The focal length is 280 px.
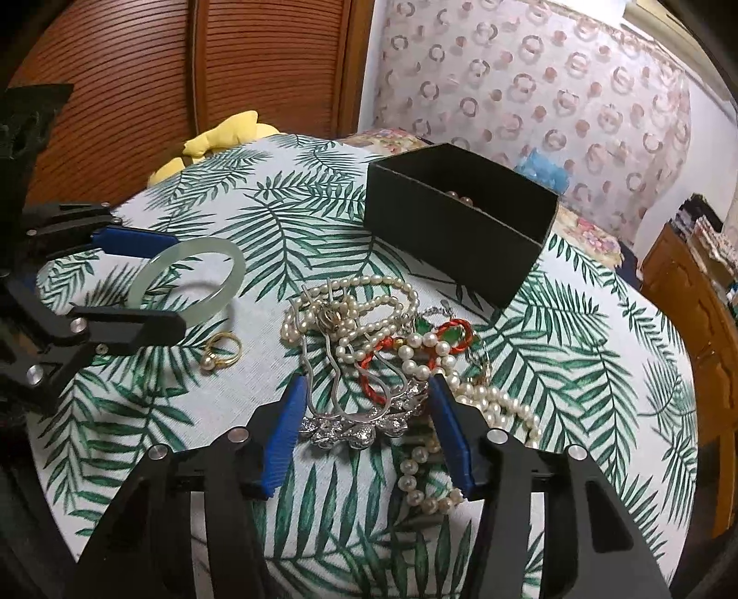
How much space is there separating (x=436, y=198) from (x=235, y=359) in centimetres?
15.0

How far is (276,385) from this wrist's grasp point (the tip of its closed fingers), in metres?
0.046

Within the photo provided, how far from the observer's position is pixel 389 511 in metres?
0.099

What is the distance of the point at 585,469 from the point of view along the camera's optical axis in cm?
5.1

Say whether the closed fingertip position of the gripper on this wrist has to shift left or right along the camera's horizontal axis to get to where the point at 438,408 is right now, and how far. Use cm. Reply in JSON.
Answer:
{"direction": "right", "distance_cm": 2.5}

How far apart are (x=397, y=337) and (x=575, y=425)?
4.89 inches

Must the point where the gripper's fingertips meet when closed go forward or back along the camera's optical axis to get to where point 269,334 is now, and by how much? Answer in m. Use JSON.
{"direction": "forward", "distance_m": 0.022}

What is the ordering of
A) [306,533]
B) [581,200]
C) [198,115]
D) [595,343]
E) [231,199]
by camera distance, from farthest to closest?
[581,200], [198,115], [231,199], [595,343], [306,533]

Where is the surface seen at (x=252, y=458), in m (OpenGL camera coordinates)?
(-0.033, -0.042, -0.069)

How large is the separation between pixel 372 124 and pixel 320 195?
2.282 metres

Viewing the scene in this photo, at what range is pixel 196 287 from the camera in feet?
0.551

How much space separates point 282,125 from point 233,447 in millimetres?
1230

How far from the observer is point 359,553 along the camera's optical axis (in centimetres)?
8.6

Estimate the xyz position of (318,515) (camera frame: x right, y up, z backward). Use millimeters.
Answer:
(-21, -86, -96)

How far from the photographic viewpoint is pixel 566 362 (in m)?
0.156

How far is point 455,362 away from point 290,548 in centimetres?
11.9

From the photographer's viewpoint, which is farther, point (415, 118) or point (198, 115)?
point (415, 118)

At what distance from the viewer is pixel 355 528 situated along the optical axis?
0.306 feet

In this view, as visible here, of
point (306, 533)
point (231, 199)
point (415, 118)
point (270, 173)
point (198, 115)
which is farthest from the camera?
point (415, 118)

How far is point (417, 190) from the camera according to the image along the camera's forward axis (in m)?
0.169

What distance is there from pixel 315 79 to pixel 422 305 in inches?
49.68

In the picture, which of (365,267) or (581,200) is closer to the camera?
(365,267)

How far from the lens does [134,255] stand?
129 mm

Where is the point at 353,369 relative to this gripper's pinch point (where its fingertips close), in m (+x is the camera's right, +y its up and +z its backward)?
(-0.008, 0.007, -0.014)

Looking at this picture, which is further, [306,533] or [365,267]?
[365,267]

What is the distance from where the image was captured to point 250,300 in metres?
0.166

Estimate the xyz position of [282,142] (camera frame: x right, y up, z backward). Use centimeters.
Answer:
(-13.1, 26.0, -36.8)
